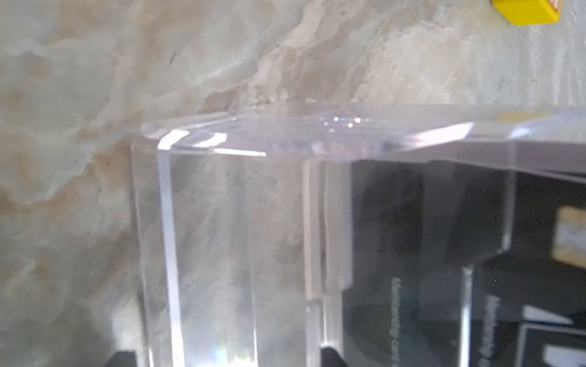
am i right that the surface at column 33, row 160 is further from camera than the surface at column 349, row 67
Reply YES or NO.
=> NO
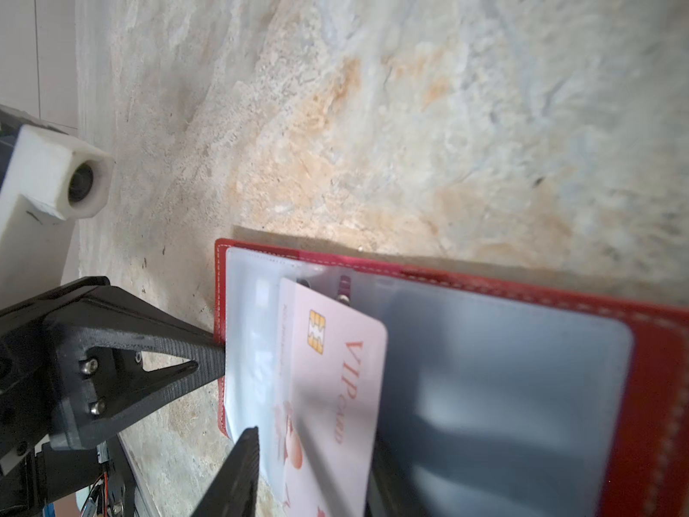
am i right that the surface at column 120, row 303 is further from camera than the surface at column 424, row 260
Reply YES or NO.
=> YES
